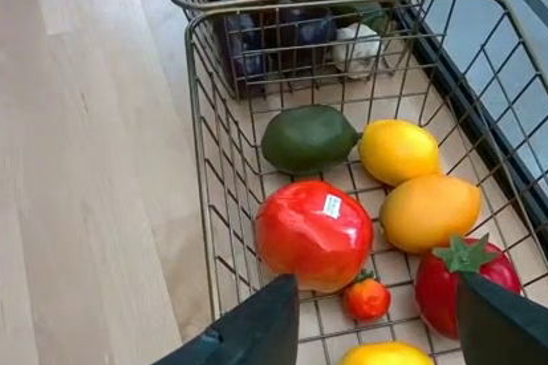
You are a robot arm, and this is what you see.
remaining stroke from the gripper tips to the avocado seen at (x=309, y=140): 244 mm.
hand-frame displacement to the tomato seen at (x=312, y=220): Left 23 mm / down 41 mm / forward 170 mm.
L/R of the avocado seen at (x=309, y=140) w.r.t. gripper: Left.
